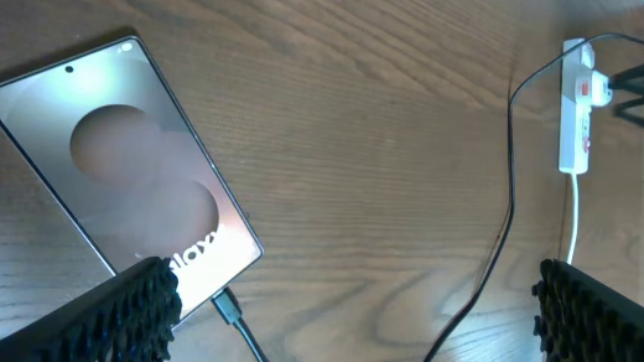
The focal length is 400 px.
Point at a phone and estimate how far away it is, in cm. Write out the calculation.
Position in the image: (89, 115)
Edge pixels: (55, 63), (223, 286)
Span in pixels = √((223 − 55)² + (286 − 63)²) = 279 px
Real span ≈ 16.0 cm
Depth = focal length × real span ÷ span in pixels = 400 × 16.0 ÷ 279 = 22.9 cm
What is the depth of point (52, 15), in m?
0.21
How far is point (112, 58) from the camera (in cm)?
21.9
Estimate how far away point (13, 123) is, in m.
0.19
